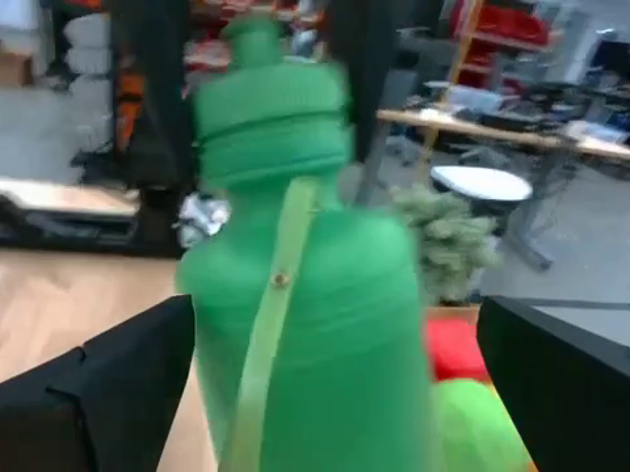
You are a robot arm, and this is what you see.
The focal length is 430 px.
The front-to-back separation from the point at [303, 315] back to the point at [457, 332] is 0.3 m.
The distance between the lens and the point at [607, 320] is 2.3 m.
From where the picture was taken, the point at [525, 235] is about 2.9 m away.
From where the picture was taken, the point at [532, 273] is about 2.6 m away.
From the lens, the point at [553, 287] is about 2.5 m away.
